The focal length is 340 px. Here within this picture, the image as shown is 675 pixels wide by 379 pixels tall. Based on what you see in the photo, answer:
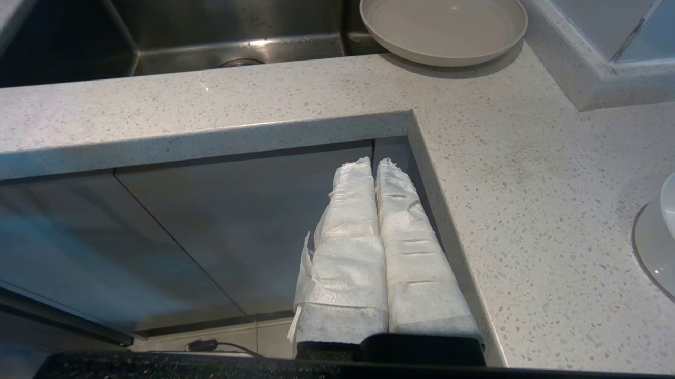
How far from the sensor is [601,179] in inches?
11.70

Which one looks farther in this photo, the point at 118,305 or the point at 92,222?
the point at 118,305

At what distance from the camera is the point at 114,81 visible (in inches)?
15.25

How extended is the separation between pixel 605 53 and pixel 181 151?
1.441 ft

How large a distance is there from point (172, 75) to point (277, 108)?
0.141 meters

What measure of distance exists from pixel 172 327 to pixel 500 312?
1.091m

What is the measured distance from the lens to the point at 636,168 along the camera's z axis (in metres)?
0.303

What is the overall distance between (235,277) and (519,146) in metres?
0.625

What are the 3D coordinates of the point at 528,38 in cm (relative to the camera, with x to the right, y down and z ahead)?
(23.1, -18.6, 40.9)

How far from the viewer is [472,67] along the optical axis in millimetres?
391

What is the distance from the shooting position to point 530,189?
293 mm

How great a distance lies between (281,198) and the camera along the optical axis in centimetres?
48.5

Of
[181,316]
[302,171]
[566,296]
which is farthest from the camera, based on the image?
[181,316]

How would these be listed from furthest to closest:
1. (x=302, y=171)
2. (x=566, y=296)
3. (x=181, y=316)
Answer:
(x=181, y=316), (x=302, y=171), (x=566, y=296)

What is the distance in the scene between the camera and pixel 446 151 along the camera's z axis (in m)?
0.320

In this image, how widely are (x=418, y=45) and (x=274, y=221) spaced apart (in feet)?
1.072

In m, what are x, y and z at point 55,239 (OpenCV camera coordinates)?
(-0.431, 0.075, 0.511)

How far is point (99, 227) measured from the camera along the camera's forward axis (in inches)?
19.46

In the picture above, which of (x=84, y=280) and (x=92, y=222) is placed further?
(x=84, y=280)

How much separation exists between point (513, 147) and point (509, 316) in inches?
6.41

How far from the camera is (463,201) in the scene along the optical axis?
0.944ft

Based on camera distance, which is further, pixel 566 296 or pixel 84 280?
pixel 84 280

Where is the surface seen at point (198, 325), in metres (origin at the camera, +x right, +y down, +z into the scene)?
(-0.443, 0.423, 1.062)
